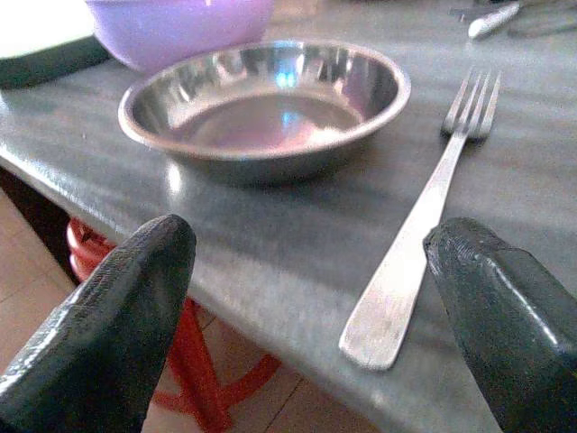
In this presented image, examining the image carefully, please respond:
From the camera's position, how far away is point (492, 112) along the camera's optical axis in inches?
7.66

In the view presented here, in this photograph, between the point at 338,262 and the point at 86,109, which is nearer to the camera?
the point at 338,262

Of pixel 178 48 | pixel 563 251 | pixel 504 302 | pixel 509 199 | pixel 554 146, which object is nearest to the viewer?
pixel 504 302

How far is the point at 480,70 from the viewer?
23.8 cm

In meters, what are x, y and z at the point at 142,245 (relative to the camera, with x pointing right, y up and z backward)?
(-0.031, -0.007, -0.078)

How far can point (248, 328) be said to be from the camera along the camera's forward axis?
120 mm

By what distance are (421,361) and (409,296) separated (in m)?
0.021

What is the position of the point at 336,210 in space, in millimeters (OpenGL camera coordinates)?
(20, 0, -149)

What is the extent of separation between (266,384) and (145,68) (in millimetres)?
753

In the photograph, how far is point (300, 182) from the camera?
16.4 cm

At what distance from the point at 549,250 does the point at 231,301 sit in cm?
10.9

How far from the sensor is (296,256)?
0.133 m

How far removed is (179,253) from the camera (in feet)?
0.291

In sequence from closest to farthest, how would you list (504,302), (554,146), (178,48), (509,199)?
(504,302) → (509,199) → (554,146) → (178,48)

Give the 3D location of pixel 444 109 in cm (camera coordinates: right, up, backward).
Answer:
(8.6, 5.6, -20.0)

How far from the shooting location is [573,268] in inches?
4.50

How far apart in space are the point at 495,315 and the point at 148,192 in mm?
150

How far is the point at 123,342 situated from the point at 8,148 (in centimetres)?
22.9

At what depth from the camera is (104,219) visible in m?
0.165

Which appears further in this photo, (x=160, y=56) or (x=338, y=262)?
(x=160, y=56)

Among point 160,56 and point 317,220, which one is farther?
point 160,56

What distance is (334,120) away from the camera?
0.200m

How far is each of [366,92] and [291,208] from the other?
8.7 cm
